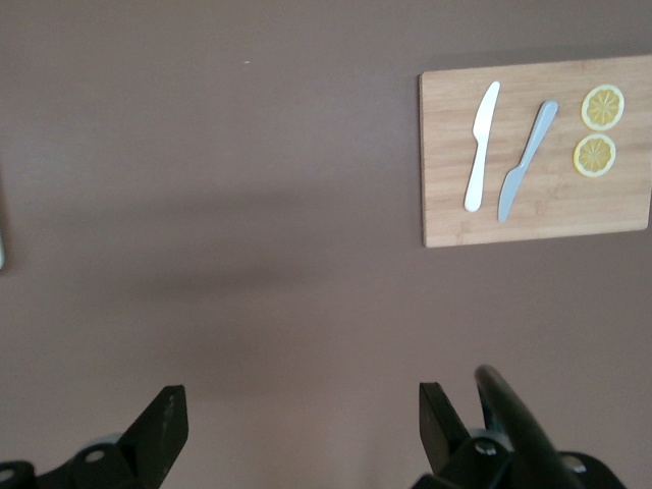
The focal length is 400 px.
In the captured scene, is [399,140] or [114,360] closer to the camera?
[399,140]

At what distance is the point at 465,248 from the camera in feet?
1.894

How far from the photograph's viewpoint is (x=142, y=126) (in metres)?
0.527

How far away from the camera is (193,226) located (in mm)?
559

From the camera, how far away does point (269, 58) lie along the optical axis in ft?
1.684

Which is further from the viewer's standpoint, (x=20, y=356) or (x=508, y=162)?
(x=20, y=356)

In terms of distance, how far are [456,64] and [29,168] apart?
597mm

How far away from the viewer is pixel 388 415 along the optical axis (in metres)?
0.634

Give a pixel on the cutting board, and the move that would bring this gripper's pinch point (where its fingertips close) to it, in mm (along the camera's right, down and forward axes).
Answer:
[550,209], offset (329, -112, 397)

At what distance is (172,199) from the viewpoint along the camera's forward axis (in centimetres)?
55.0

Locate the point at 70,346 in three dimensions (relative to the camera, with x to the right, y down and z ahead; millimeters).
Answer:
(-391, 153, 593)

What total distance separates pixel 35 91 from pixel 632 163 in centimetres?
81.9

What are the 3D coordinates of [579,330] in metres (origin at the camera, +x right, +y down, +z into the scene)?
(0.393, 0.132, 0.612)

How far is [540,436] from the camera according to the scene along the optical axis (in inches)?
4.17

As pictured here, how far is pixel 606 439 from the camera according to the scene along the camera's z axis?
658 mm

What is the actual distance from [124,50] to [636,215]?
744 millimetres

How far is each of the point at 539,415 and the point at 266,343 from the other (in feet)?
1.519
